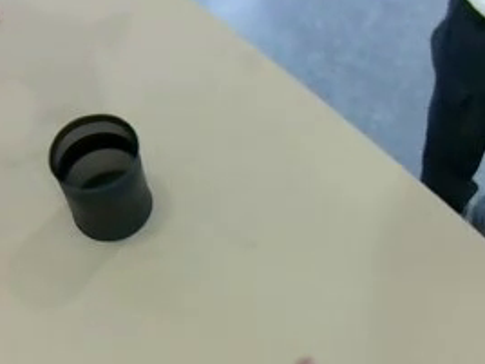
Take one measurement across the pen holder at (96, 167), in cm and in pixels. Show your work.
Actual size ≈ 12.0 cm
Opposite edges: (82, 117), (122, 238)
Apparent size = sqrt((122 - 82)^2 + (238 - 117)^2) = 127 px
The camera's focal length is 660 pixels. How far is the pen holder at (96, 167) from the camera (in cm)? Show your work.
Depth = focal length * actual size / apparent size = 660 * 12.0 / 127 = 62.4 cm
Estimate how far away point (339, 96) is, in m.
1.89
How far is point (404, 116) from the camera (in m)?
1.84
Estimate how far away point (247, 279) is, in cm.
61.3
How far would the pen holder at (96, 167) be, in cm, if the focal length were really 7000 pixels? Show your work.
Depth = focal length * actual size / apparent size = 7000 * 12.0 / 127 = 661.4 cm
